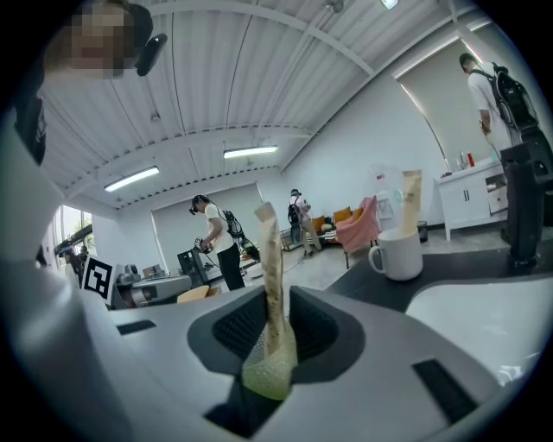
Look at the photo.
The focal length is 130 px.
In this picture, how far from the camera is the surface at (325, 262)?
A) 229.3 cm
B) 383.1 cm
A
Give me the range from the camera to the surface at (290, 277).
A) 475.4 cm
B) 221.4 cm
B
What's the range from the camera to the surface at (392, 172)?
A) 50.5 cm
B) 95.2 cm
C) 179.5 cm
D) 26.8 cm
C
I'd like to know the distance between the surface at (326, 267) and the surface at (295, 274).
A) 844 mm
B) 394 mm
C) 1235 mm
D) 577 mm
D
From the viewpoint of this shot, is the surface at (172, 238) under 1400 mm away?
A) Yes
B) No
B
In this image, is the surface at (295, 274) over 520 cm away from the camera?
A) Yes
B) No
B
